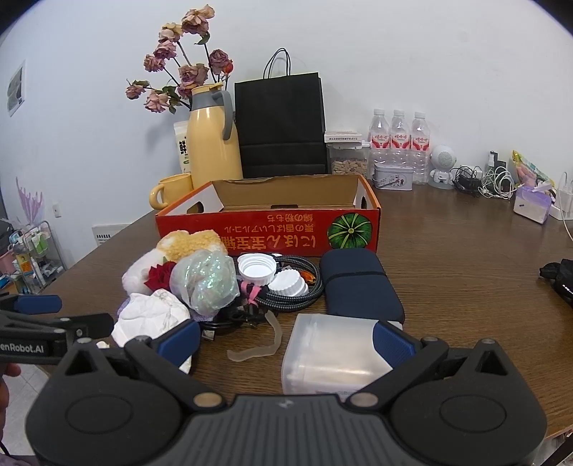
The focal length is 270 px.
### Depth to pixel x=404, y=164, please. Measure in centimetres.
around 70.1 centimetres

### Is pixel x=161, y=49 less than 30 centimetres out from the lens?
no

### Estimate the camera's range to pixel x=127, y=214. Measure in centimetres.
around 107.4 centimetres

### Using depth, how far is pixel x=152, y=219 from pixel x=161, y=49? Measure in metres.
around 0.465 metres

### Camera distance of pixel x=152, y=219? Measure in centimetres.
around 60.3 centimetres

